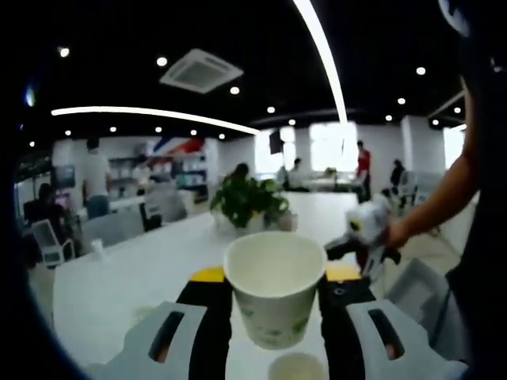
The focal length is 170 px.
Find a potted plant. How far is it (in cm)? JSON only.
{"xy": [245, 201], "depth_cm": 73.6}
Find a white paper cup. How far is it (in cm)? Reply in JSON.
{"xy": [275, 313], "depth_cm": 7.8}
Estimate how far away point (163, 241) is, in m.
0.756
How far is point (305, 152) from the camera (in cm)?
535.5
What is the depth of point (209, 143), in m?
6.076
